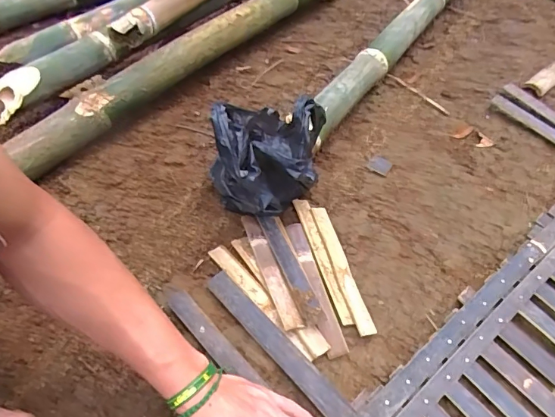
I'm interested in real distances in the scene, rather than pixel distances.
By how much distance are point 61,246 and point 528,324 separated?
572 mm

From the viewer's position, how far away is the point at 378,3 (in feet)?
3.593

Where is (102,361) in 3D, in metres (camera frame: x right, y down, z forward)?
(-0.210, 0.184, 0.540)

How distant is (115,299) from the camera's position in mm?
419

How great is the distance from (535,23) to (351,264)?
90.7 cm

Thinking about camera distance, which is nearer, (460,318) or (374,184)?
(460,318)

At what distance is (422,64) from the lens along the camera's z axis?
0.956m

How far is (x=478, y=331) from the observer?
55.2cm

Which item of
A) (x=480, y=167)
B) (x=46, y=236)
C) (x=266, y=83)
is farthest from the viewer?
(x=266, y=83)

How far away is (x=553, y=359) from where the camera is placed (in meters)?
0.546

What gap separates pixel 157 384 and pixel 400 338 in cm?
31.3

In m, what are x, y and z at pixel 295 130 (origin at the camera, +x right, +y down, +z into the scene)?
(0.024, -0.101, 0.564)

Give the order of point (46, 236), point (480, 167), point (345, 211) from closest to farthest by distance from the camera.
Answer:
point (46, 236) < point (345, 211) < point (480, 167)

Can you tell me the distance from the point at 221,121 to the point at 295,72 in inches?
16.70

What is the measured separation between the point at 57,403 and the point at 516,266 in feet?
2.038

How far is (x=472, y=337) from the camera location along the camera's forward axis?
0.547 m

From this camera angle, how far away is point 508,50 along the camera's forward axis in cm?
100.7

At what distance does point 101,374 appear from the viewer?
53.2cm

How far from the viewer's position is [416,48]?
0.990 m

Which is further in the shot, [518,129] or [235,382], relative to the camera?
[518,129]

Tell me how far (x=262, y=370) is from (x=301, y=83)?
1.873ft

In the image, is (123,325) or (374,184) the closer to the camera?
(123,325)

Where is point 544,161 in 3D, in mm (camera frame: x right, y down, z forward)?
(497, -88, 781)
